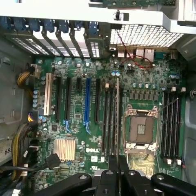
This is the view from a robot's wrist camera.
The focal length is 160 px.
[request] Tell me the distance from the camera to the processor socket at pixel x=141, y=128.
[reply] It's 0.335 meters away.
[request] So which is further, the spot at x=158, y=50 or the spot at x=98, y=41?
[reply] It would be the spot at x=158, y=50.
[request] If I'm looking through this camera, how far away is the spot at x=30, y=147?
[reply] It's 0.334 meters away.
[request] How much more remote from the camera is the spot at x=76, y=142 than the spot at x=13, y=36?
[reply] The spot at x=76, y=142 is farther by 0.094 meters.
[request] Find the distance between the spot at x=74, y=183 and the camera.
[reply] I'd say 0.087 meters.
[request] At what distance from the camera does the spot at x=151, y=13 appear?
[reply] 0.188 meters or so.
